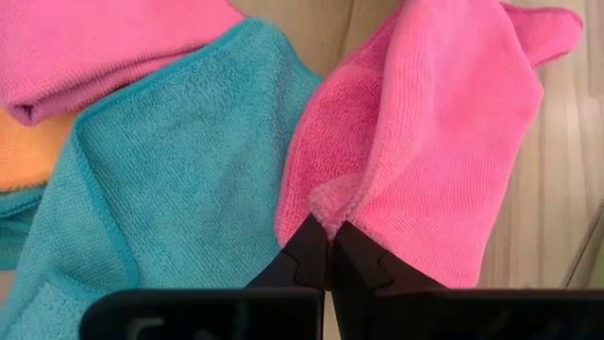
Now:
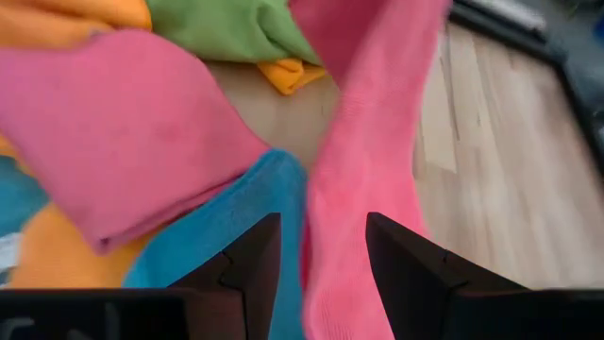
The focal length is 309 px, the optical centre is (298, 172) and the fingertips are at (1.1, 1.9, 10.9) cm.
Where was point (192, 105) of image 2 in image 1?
out of view
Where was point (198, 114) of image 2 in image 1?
out of view
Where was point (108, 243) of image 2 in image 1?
[31, 111]
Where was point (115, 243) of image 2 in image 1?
[40, 112]
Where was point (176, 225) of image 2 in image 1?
[111, 98]
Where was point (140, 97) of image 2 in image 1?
out of view
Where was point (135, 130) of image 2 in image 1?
out of view
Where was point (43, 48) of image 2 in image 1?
out of view
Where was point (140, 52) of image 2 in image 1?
out of view
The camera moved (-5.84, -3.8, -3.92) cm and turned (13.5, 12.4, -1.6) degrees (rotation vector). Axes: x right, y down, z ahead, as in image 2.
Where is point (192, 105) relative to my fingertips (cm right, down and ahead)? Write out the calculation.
Same point in image 1: out of view, so can't triangulate
Estimated depth ≈ 22.3 cm
Right of the camera = (x − centre x) × depth ÷ focal length = (192 − 298) × 22.3 ÷ 309 = -7.6 cm
Down from the camera = (y − centre y) × depth ÷ focal length = (105 − 172) × 22.3 ÷ 309 = -4.8 cm
From the fingertips = (right, down, depth) − fingertips = (-7.6, -4.8, 22.3) − (1.1, 1.9, 10.9) = (-8.7, -6.7, 11.4) cm
Would the fingertips close on that exact spot? no
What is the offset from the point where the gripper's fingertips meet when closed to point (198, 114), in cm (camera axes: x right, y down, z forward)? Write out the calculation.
Same point in image 1: out of view, so can't triangulate
Estimated depth ≈ 22.1 cm
Right of the camera = (x − centre x) × depth ÷ focal length = (198 − 298) × 22.1 ÷ 309 = -7.2 cm
Down from the camera = (y − centre y) × depth ÷ focal length = (114 − 172) × 22.1 ÷ 309 = -4.1 cm
From the fingertips = (right, down, depth) − fingertips = (-7.2, -4.1, 22.1) − (1.1, 1.9, 10.9) = (-8.3, -6.0, 11.2) cm
Would the fingertips close on that exact spot? no
